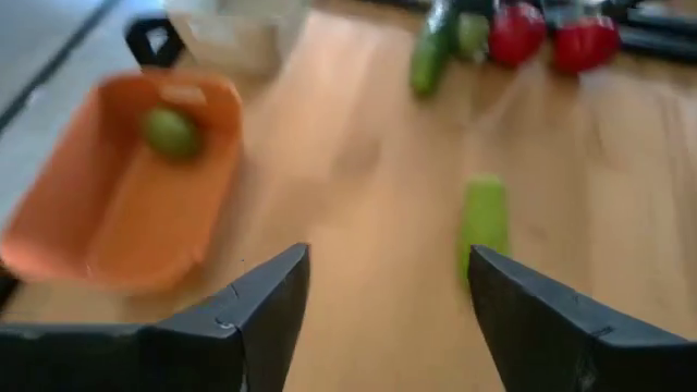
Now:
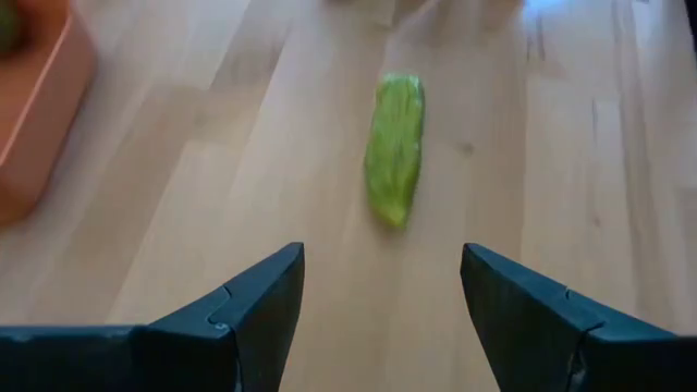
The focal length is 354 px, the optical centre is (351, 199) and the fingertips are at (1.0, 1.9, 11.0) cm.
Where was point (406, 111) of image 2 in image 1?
[491, 205]
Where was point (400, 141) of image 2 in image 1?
[488, 229]
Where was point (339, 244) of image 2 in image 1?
[435, 311]
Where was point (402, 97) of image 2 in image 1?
[487, 195]
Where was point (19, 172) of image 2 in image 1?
[197, 247]
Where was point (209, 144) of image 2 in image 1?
[329, 226]
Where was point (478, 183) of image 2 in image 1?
[550, 261]
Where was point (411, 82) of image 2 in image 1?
[494, 183]
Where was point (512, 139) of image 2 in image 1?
[578, 224]
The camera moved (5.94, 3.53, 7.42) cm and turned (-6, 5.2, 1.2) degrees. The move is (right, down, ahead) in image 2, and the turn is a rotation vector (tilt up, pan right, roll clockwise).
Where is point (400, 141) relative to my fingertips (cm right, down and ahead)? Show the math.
Same point in image 1: (488, 229)
Lens distortion: small
Without the rotation = (488, 229) rotated by (6, -5.2, -1.2) degrees = (452, 189)
Parallax in x = 452 - 400 = 52 px
Pixels from centre = 452 - 351 = 101 px
Depth = (focal length * move right - pixels from centre * move ahead) / parallax = (354 * 5.94 - 101 * 7.42) / 52 = (2102.76 - 749.42) / 52 = 1353.34 / 52 = 26.0 cm
Right of the camera = (x - centre x) * depth / focal length = (400 - 351) * 26.0 / 354 = 3.6 cm
Down from the camera = (y - centre y) * depth / focal length = (141 - 199) * 26.0 / 354 = -4.3 cm
From the fingertips = (right, down, depth) - fingertips = (3.6, -4.3, 26.0) - (1.0, 1.9, 11.0) = (2.6, -6.2, 15.0) cm
Would the fingertips close on that exact spot? no
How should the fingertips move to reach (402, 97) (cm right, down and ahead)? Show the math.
Same point in image 1: (487, 195)
Lens distortion: small
Without the rotation = (487, 195) rotated by (6, -5.2, -1.2) degrees = (452, 156)
Parallax in y = 156 - 97 = 59 px
Pixels from centre = 156 - 199 = -43 px
Depth = (focal length * move down - pixels from centre * move ahead) / parallax = (354 * 3.53 - (-43) * 7.42) / 59 = (1249.62 - (-319.06)) / 59 = 1568.68 / 59 = 26.6 cm
Right of the camera = (x - centre x) * depth / focal length = (402 - 351) * 26.6 / 354 = 3.8 cm
Down from the camera = (y - centre y) * depth / focal length = (97 - 199) * 26.6 / 354 = -7.7 cm
From the fingertips = (right, down, depth) - fingertips = (3.8, -7.7, 26.6) - (1.0, 1.9, 11.0) = (2.8, -9.6, 15.6) cm
Would the fingertips close on that exact spot? no
